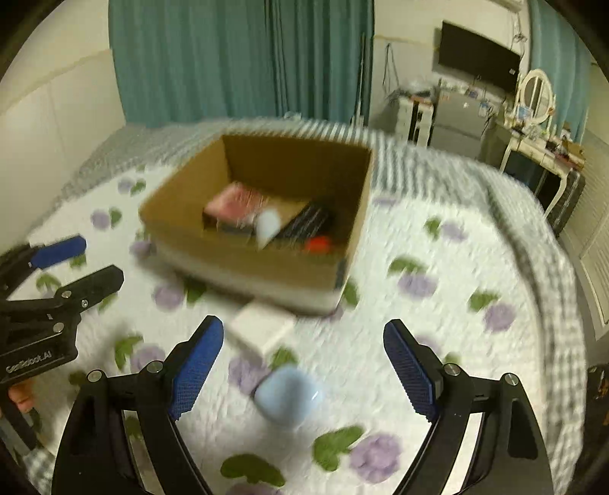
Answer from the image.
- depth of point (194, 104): 1132 mm.
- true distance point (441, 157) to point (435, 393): 559 mm.
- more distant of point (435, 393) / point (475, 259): Point (475, 259).
